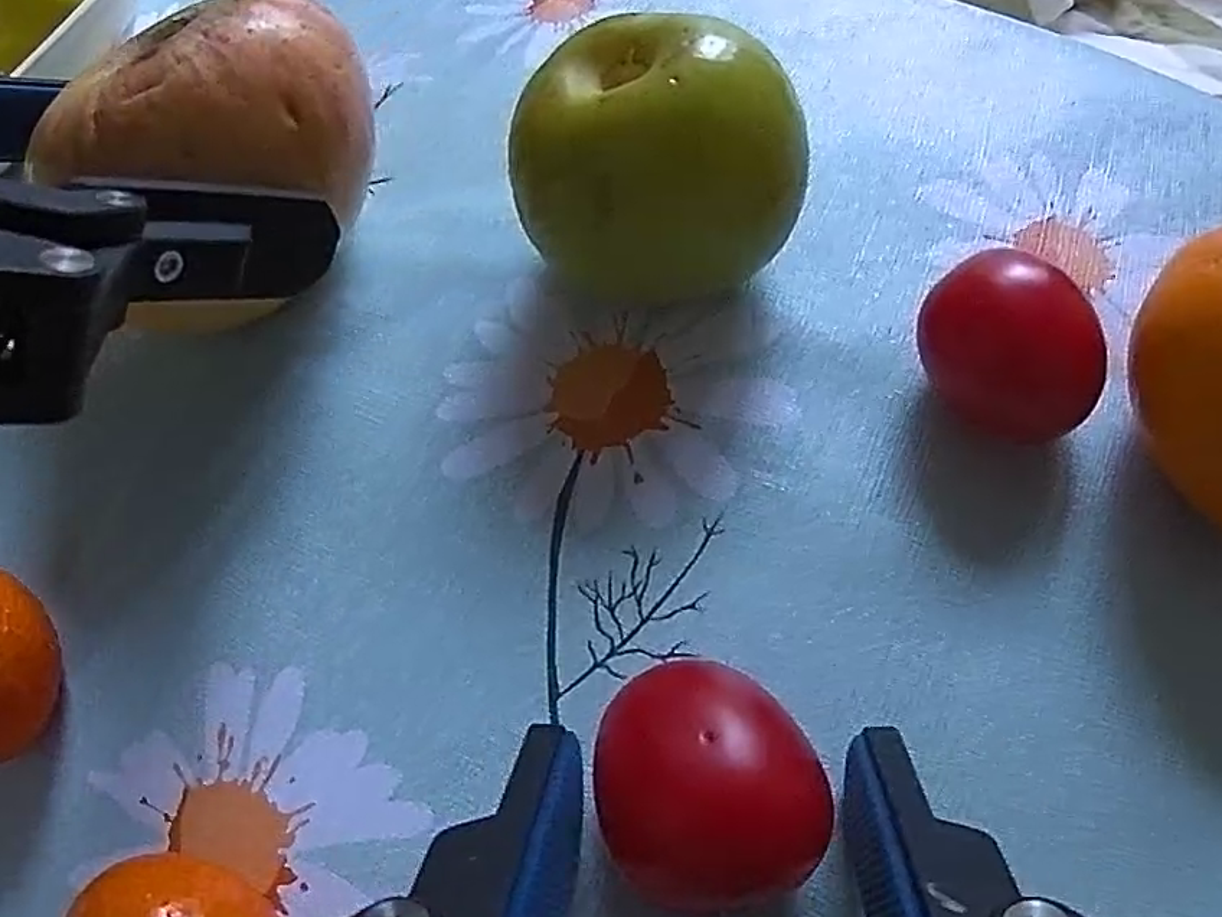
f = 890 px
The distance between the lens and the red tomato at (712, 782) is 104 millimeters.
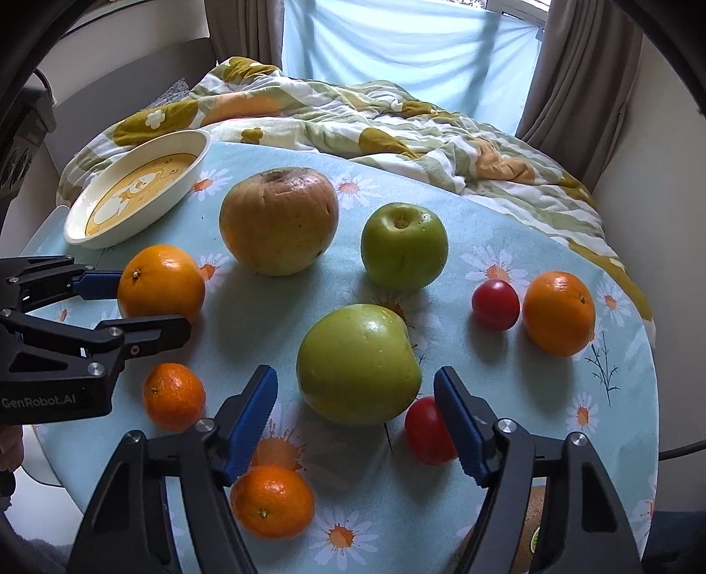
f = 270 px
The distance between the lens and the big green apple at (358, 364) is 97 millimeters.
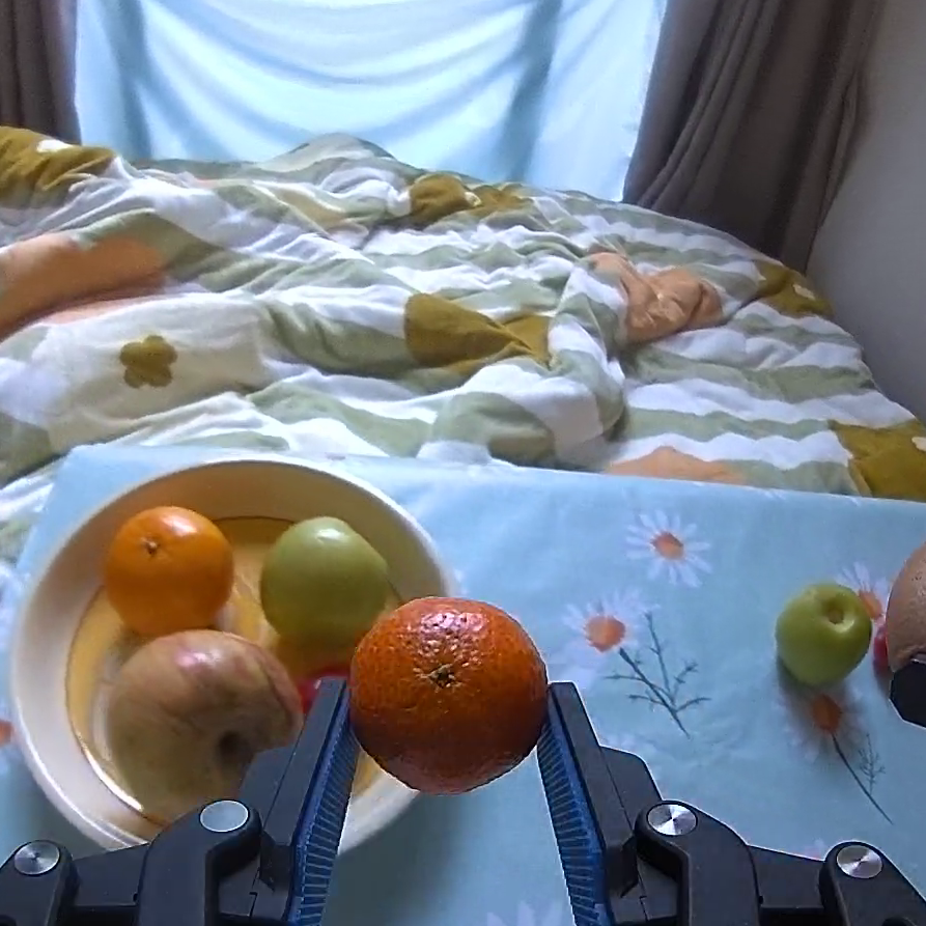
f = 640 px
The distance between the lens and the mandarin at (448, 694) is 100 millimeters.
